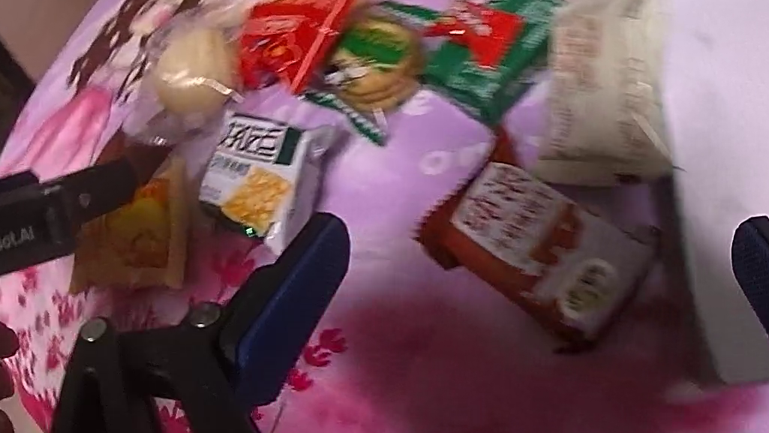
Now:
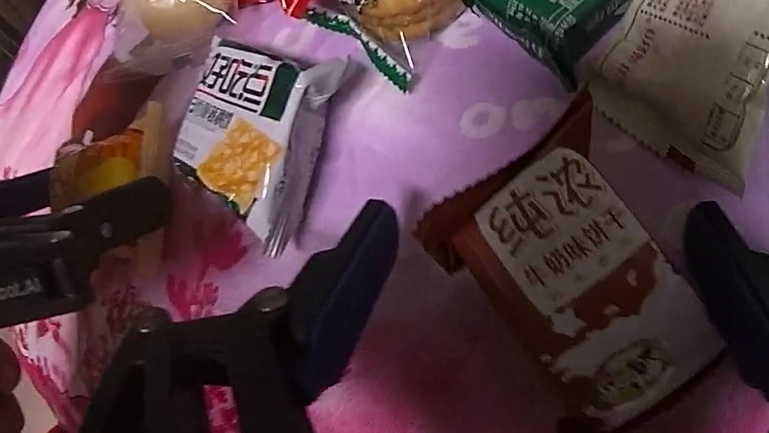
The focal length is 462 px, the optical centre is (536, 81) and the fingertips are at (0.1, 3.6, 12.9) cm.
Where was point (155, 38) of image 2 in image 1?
[170, 113]
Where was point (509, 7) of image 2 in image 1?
[452, 81]
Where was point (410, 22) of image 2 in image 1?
[382, 97]
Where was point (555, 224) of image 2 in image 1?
[505, 209]
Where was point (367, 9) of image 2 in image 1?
[349, 88]
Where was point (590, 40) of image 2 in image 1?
[510, 101]
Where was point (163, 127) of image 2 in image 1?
[185, 179]
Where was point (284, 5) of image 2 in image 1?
[287, 86]
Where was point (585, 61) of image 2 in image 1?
[507, 116]
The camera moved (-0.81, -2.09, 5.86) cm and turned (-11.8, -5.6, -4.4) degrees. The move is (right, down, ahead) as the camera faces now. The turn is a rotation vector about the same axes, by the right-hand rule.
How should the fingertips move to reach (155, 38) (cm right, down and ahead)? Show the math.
In image 1: (170, 113)
Lens distortion: significant, but it mostly cancels in the depth
With the camera's turn undone = (170, 113) rotated by (11.8, 5.6, 4.4) degrees = (237, -7)
Shift in x = 237 - 155 = 82 px
Pixels from centre = 237 - 536 = -299 px
Depth = (focal length * move right - pixels from centre * move ahead) / shift = (462 * (-0.81) - (-299) * 5.86) / 82 = (-374.22 - (-1752.14)) / 82 = 1377.92 / 82 = 16.8 cm
Right of the camera: about -18.7 cm
Down from the camera: about -2.1 cm
Offset = (right, down, depth) - fingertips = (-18.7, -2.1, 16.8) - (0.1, 3.6, 12.9) = (-18.8, -5.7, 3.9) cm
Would closing now pinch that exact spot? no
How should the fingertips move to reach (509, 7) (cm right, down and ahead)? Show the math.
In image 1: (452, 81)
Lens distortion: small
With the camera's turn undone = (452, 81) rotated by (11.8, 5.6, 4.4) degrees = (501, -20)
Shift in y = -20 - 7 = -27 px
Pixels from centre = -20 - 81 = -101 px
Depth = (focal length * move down - pixels from centre * move ahead) / shift = (462 * (-2.09) - (-101) * 5.86) / (-27) = (-965.58 - (-591.86)) / (-27) = -373.72 / (-27) = 13.8 cm
Right of the camera = (x - centre x) * depth / focal length = (509 - 536) * 13.8 / 462 = -0.8 cm
Down from the camera = (y - centre y) * depth / focal length = (7 - 81) * 13.8 / 462 = -2.2 cm
Offset = (right, down, depth) - fingertips = (-0.8, -2.2, 13.8) - (0.1, 3.6, 12.9) = (-0.9, -5.8, 0.9) cm
Would closing now pinch that exact spot? no
